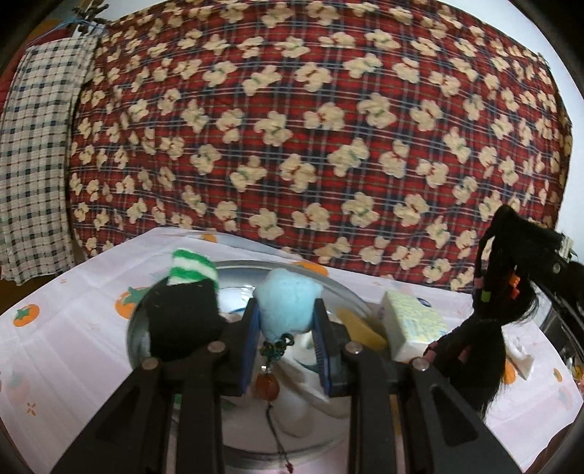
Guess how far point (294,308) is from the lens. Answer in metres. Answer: 0.105 metres
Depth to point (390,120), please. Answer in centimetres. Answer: 34.5 centimetres
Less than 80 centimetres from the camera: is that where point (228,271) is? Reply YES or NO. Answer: YES
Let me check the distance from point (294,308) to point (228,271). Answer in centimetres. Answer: 23.9 centimetres
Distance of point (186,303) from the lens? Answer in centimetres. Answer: 18.7 centimetres
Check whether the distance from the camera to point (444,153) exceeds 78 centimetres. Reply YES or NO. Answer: NO
